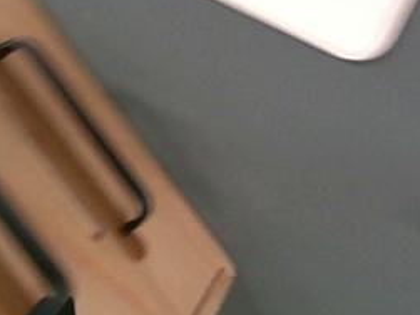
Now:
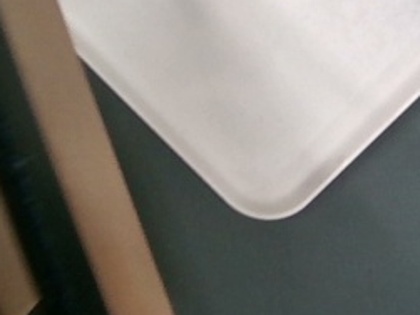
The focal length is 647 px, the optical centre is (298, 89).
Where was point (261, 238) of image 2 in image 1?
[367, 78]
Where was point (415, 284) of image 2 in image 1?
out of view
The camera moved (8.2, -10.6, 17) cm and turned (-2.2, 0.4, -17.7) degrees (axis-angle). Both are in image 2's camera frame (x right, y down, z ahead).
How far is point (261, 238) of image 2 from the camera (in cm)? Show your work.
In image 1: (367, 78)
Lens distortion: small
With the camera's turn undone = (367, 78) rotated by (2.2, -0.4, 17.7) degrees = (366, 74)
Disparity in y = 74 - 238 = -164 px
Pixels from centre = 74 - 89 = -15 px
Depth = (focal length * move down - pixels from centre * move ahead) / disparity = (647 * (-10.6) - (-15) * 17) / (-164) = (-6858.2 - (-255)) / (-164) = -6603.2 / (-164) = 40.3 cm
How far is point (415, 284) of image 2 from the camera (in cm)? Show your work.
In image 1: out of view, so can't triangulate
Depth ≈ 38.9 cm
